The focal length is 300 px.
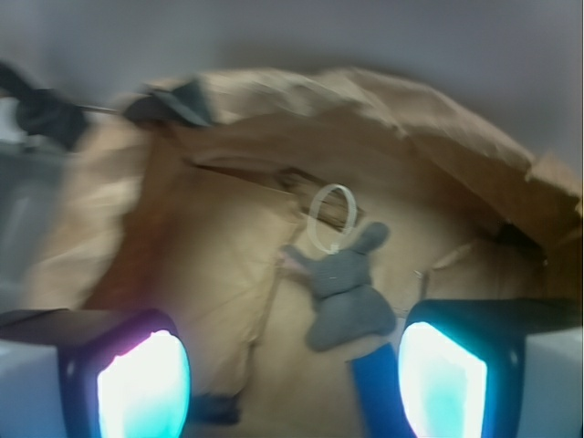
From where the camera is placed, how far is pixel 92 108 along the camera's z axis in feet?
1.001

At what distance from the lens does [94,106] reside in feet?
0.997

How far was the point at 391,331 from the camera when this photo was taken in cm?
20.3

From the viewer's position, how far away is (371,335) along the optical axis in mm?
202

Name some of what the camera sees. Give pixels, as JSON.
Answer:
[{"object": "gray animal", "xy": [345, 292]}]
